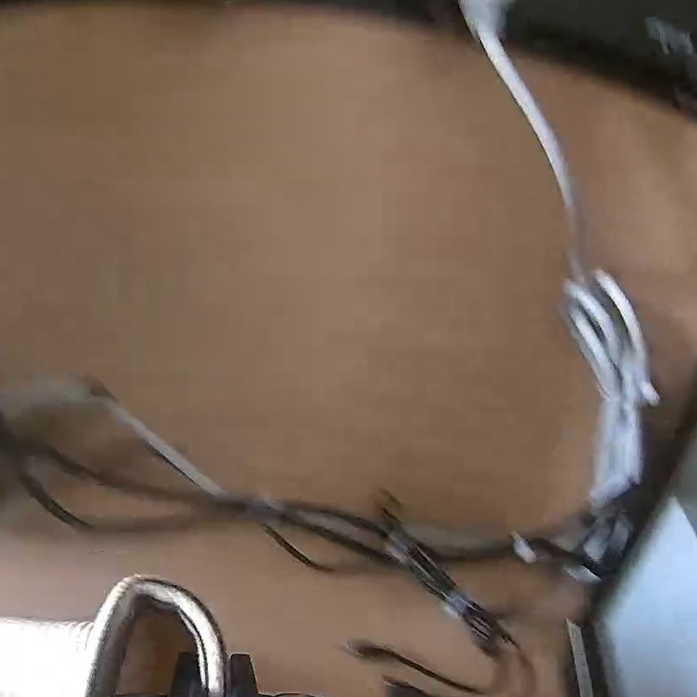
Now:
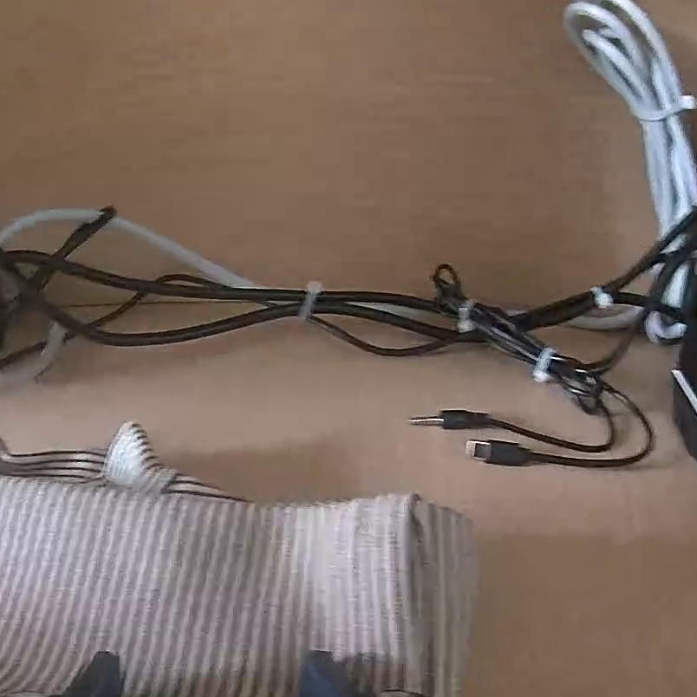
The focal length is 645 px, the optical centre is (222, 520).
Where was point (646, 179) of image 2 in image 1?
[592, 446]
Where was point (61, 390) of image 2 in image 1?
[31, 546]
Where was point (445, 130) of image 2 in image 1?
[417, 378]
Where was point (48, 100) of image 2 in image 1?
[64, 268]
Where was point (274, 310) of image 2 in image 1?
[229, 511]
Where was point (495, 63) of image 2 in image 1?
[479, 325]
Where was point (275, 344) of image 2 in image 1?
[223, 541]
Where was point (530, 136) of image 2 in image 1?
[493, 395]
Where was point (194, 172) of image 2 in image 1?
[183, 370]
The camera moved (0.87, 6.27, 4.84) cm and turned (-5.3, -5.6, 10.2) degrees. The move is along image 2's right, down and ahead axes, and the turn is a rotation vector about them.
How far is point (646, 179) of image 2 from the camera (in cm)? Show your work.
Same point in image 1: (592, 446)
Lens distortion: too large to triangulate
Estimated depth ~ 23.3 cm
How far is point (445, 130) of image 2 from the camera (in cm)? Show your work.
Same point in image 1: (417, 378)
Lens distortion: too large to triangulate
Estimated depth ~ 25.0 cm
